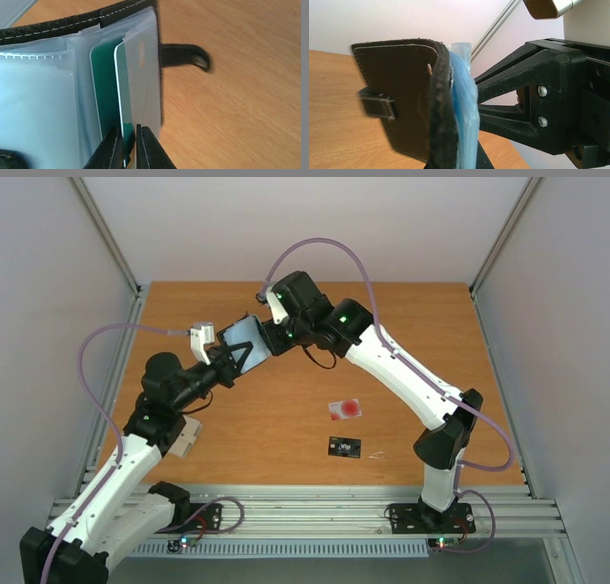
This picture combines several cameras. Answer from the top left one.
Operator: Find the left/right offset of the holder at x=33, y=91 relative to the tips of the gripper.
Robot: 3.1 cm left
